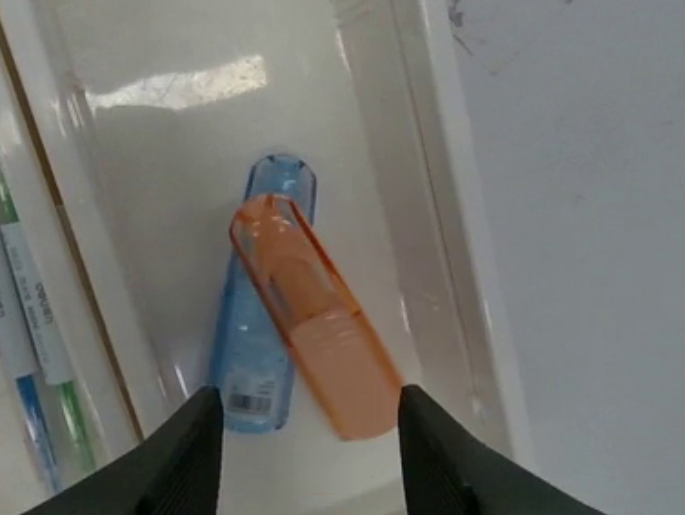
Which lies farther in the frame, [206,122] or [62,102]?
[206,122]

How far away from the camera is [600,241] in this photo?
26.6 cm

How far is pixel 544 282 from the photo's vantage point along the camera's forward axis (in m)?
0.26

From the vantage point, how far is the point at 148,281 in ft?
0.71

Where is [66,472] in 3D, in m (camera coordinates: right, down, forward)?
(-0.086, 0.066, 0.214)

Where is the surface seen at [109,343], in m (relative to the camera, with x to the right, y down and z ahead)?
(-0.054, 0.020, 0.164)

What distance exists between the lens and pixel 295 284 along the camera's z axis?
0.695ft

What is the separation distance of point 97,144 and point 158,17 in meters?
0.04

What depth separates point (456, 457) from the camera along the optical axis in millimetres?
106

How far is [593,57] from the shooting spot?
10.03 inches

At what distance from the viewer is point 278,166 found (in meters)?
0.22

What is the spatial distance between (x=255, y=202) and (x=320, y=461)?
3.67 inches

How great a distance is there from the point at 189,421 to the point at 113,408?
0.161ft

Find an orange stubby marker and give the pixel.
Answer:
[313, 317]

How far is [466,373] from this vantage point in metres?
0.21

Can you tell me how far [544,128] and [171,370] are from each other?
151mm

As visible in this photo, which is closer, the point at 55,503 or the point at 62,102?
the point at 55,503

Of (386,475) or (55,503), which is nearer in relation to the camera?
(55,503)
